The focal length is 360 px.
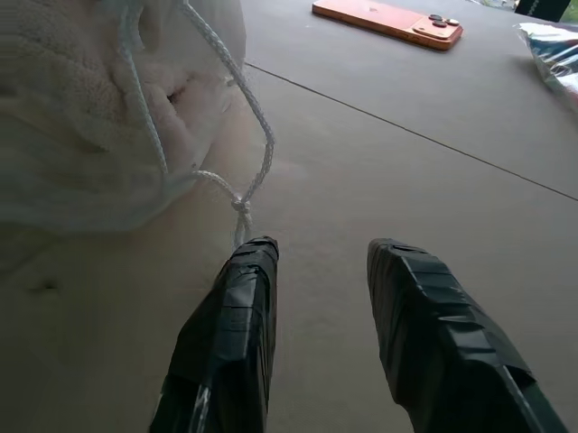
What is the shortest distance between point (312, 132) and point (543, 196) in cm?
15.0

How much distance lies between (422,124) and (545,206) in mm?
99

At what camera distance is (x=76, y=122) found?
11.2 cm

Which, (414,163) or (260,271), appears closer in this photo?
(260,271)

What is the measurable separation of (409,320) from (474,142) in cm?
23.1

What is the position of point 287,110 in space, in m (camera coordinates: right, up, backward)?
(0.003, 0.079, -0.268)

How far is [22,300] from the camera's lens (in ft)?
0.476

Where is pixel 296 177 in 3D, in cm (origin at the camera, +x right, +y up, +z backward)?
(0.7, 2.3, -21.2)

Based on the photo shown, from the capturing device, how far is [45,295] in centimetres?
14.7

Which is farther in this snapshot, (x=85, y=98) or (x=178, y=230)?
(x=178, y=230)

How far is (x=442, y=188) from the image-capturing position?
0.215 m

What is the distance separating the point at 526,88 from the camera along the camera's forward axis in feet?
1.084

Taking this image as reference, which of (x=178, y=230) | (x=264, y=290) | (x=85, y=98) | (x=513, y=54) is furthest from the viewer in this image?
(x=513, y=54)

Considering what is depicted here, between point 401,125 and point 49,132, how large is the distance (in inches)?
8.81

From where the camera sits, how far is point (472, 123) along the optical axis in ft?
0.904

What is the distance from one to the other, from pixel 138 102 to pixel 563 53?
38.6cm

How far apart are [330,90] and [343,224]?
151 millimetres

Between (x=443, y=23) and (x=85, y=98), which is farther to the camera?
(x=443, y=23)

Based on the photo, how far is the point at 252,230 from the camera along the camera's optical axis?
0.178 metres

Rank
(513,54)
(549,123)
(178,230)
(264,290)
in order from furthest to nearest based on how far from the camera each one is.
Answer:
(513,54), (549,123), (178,230), (264,290)

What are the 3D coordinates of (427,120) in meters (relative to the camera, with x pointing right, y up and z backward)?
(0.109, 0.073, -0.272)

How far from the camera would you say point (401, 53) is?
1.200 ft

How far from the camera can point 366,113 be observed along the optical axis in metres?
0.274
